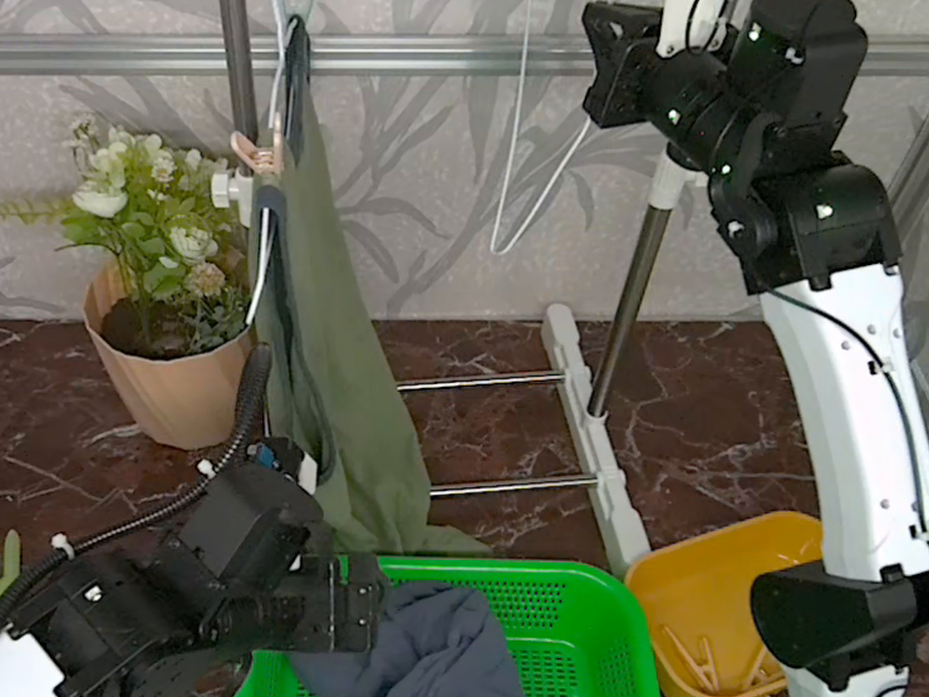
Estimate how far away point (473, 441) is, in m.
1.110
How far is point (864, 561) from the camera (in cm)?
53.1
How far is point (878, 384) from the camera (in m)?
0.531
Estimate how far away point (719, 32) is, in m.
0.599
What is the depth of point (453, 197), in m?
1.134
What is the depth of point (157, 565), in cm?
53.6
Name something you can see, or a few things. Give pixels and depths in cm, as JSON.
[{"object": "wooden clothespin on green top", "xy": [257, 161], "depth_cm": 62.6}, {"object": "green clothespin on hanger", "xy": [310, 9], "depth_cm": 84.1}]
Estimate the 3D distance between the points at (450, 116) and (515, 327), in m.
0.311
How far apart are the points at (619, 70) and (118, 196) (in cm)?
51.4
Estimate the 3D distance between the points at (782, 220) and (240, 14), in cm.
39.6
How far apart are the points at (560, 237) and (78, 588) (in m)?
0.854
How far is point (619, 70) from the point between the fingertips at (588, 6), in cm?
11.0
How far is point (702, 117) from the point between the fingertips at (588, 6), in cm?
16.1
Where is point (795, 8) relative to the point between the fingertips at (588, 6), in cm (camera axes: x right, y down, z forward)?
7.4, 7.5, -17.4
